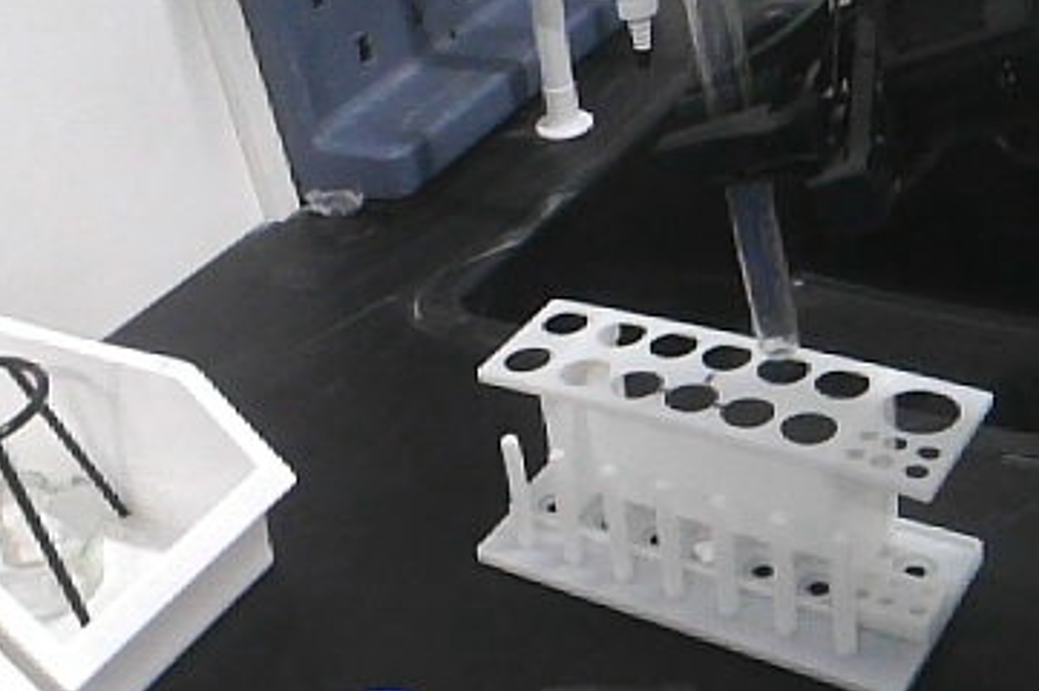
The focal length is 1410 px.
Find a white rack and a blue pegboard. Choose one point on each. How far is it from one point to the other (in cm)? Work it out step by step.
White rack: at (718, 490), depth ≈ 62.5 cm
Blue pegboard: at (398, 53), depth ≈ 109.3 cm
Difference in the image plane ≈ 36.9 cm
Depth difference = 109.3 - 62.5 = 46.8 cm
Distance = √(difference in the image plane² + depth difference²) = √(36.9² + 46.8²) = 59.6 cm
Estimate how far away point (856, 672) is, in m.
0.605
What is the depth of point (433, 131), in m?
1.012
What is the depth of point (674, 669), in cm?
63.1
